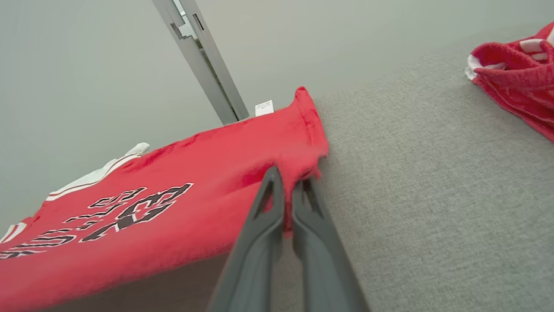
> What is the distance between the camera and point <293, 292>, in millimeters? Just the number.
184
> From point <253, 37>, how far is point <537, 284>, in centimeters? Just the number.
63.0
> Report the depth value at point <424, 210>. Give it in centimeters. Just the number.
19.6
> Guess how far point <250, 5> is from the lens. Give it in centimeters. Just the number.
61.1
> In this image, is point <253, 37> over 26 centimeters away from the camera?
yes
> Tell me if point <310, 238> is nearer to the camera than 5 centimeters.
no
